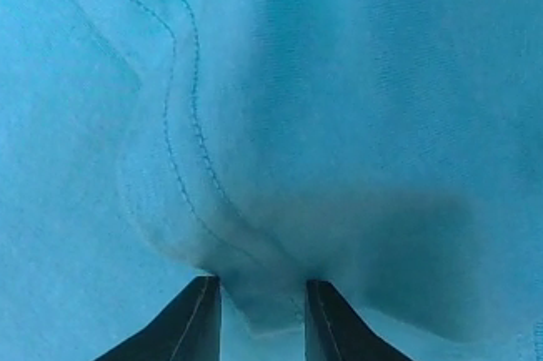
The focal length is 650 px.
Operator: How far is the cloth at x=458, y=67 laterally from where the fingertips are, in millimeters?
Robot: 40 right
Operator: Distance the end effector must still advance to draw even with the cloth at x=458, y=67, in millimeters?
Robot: 23
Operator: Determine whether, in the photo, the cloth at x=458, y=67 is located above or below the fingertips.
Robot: above
